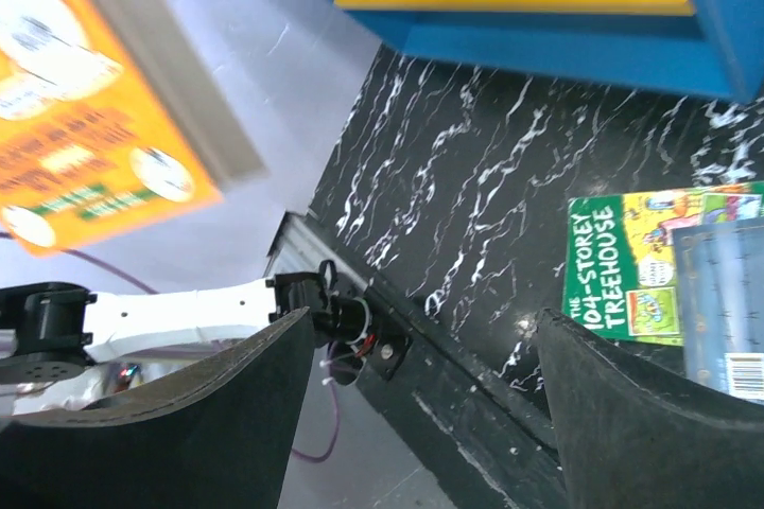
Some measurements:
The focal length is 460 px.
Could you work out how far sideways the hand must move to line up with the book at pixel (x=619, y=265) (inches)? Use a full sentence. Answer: Laterally, the book at pixel (x=619, y=265) lies away from the gripper tips by 7.0 in right.
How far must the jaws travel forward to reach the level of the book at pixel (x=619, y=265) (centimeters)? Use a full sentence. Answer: Along the tool axis, the book at pixel (x=619, y=265) sits beyond the tool tip by 17.3 cm.
